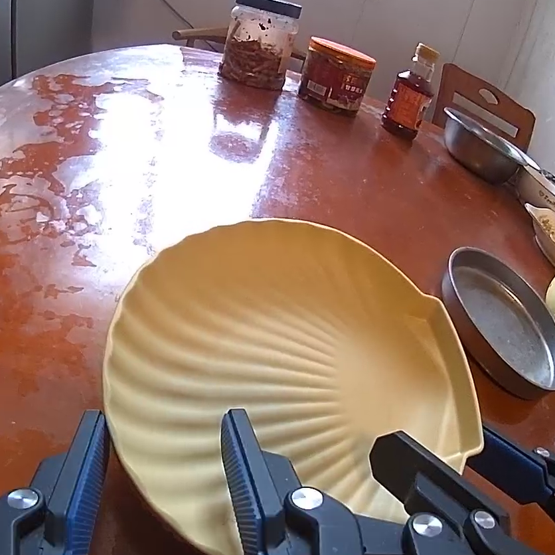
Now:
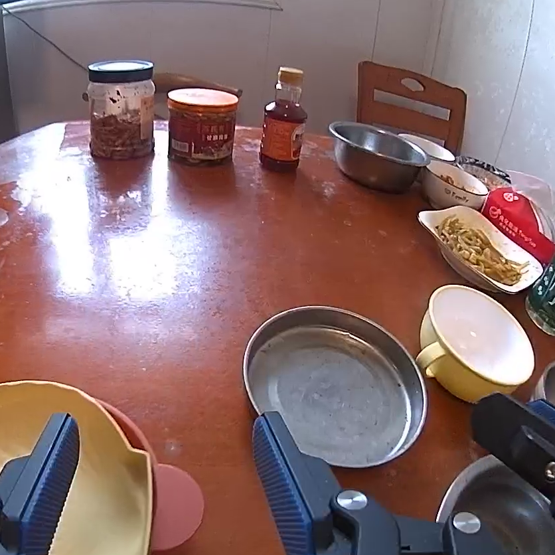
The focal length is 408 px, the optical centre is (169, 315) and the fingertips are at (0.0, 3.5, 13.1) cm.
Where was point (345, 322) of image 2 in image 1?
[500, 272]
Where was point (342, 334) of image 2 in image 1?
[497, 283]
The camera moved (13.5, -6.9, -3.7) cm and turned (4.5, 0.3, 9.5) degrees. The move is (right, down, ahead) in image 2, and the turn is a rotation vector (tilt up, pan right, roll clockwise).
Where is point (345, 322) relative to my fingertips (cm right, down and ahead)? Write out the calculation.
Same point in image 1: (500, 272)
Lens distortion: too large to triangulate
Depth by eye ~ 30.8 cm
Right of the camera ~ 14.2 cm
Down from the camera ~ 0.5 cm
Offset = (right, down, depth) - fingertips = (14.2, 0.5, 30.8) - (0.0, 3.5, 13.1) = (14.2, -3.0, 17.7) cm
Between the fingers? no
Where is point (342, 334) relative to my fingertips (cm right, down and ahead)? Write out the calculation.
Same point in image 1: (497, 283)
Lens distortion: too large to triangulate
Depth by eye ~ 31.1 cm
Right of the camera ~ 14.1 cm
Down from the camera ~ 1.5 cm
Offset = (right, down, depth) - fingertips = (14.1, 1.5, 31.1) - (0.0, 3.5, 13.1) = (14.1, -2.0, 18.0) cm
Between the fingers? no
